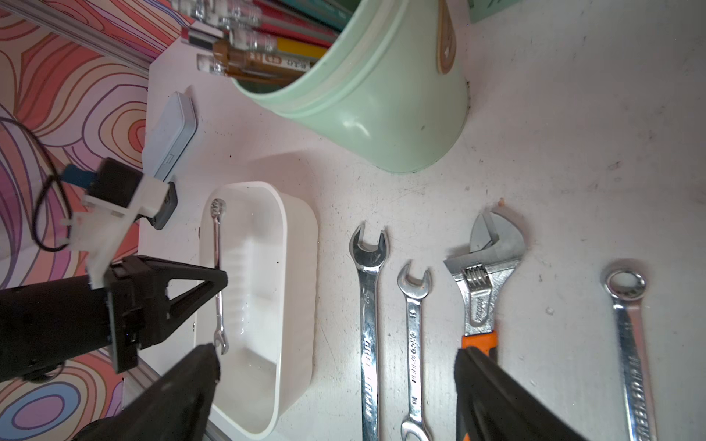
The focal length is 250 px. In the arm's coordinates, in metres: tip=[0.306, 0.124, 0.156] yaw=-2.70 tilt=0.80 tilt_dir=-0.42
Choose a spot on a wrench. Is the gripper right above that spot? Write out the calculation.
Wrench: at (415, 291)
Going straight down, the gripper lands at: (437, 300)
Gap right in the image ~ -0.018 m
Gap up in the image ~ 0.006 m
Image right, in the arm's axes = (cos(yaw), sin(yaw)) = (cos(-2.70), sin(-2.70)) = (-0.904, -0.427)
Image up, in the arm's axes = (-sin(yaw), cos(yaw)) = (0.427, -0.904)
Move = gap right * image right + gap up * image up = -0.018 * (-0.904, -0.427) + 0.006 * (0.427, -0.904) = (0.019, 0.002) m
New position = tip + move = (0.306, 0.124) + (0.019, 0.002) = (0.325, 0.126) m
Length of the move = sqrt(0.019**2 + 0.002**2) = 0.019 m
Lined up (within 0.02 m)? 0.019 < 0.02, so yes
